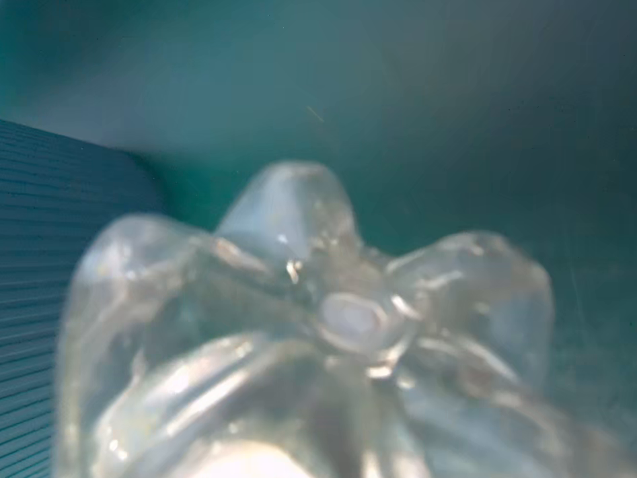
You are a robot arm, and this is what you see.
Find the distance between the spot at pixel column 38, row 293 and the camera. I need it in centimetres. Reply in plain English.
It's 16.6cm away.
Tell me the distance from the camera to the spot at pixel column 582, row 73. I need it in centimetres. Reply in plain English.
I'd say 16.4cm.
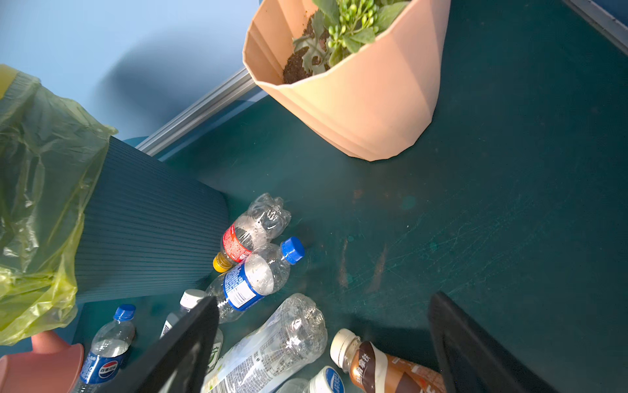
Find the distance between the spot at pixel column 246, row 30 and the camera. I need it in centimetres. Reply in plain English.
It's 39.7cm away.
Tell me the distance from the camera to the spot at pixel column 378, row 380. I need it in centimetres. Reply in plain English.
I'd say 19.5cm.
